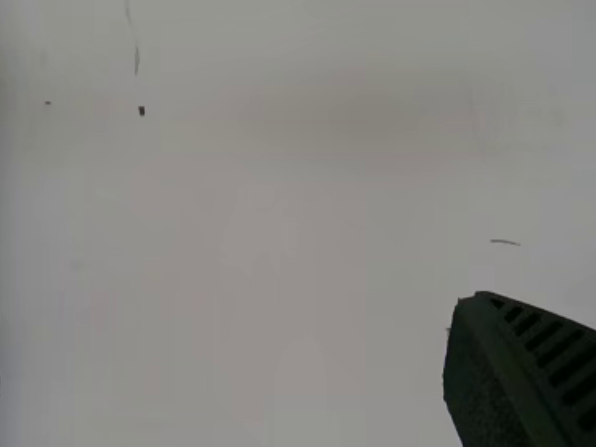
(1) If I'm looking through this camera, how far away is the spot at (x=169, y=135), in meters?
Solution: Around 0.401 m.
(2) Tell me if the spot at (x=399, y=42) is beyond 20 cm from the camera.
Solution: Yes.
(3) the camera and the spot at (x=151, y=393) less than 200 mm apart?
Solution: No.
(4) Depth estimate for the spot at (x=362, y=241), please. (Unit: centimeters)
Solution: Around 41.1 cm.
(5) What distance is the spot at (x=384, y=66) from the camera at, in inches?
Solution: Around 17.7 in.
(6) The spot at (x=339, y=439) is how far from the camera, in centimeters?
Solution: Around 37.4 cm.
